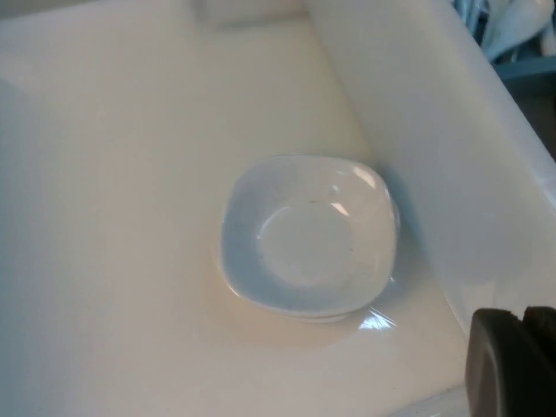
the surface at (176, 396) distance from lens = 0.359 metres
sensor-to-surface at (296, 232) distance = 0.413 metres
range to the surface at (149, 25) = 0.506 metres
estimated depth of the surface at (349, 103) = 0.473 metres
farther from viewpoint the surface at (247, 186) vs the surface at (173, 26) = The surface at (173, 26)
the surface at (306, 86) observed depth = 0.480 metres
